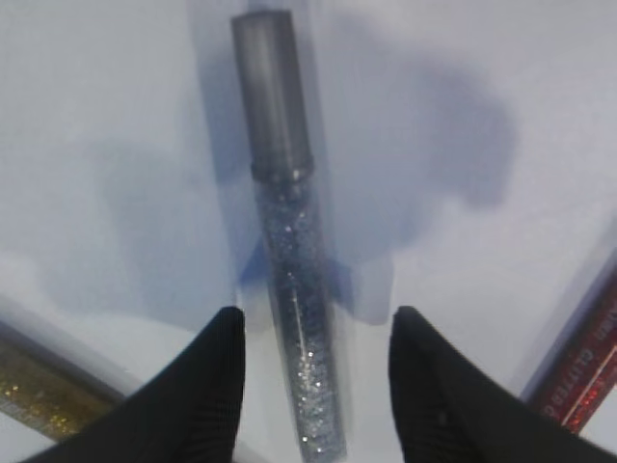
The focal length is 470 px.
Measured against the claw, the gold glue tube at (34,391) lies left.
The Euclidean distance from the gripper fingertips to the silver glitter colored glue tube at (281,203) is 3.9 cm.
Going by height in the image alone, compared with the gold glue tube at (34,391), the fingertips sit higher.
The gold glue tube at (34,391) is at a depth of 11.7 cm.
